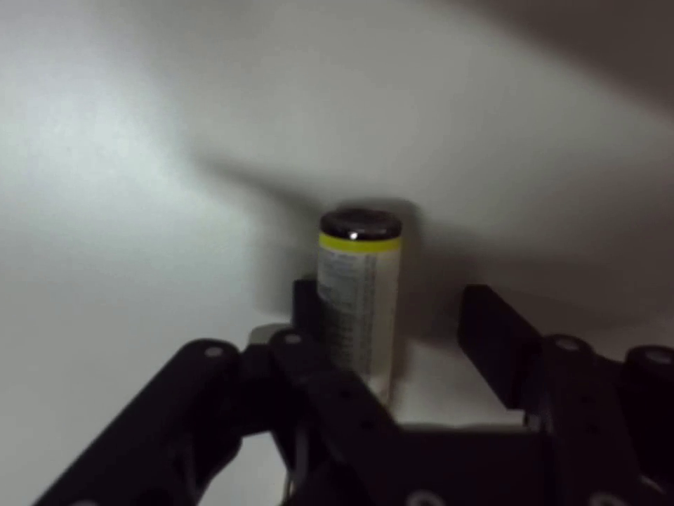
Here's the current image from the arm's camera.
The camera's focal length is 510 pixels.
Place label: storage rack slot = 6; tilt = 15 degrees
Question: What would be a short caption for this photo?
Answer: A small labelled cylinder by a black gripper

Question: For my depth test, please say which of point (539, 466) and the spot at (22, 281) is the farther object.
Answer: the spot at (22, 281)

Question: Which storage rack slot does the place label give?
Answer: Slot 6

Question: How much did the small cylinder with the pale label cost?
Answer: The photo doesn't show what it cost, so I can't tell.

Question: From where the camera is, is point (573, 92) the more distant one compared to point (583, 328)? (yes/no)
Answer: no

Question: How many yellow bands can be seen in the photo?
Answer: There is one yellow band.

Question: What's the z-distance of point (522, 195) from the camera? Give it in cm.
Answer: 16.3 centimeters

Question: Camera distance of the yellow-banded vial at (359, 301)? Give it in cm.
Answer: 14.8 centimeters

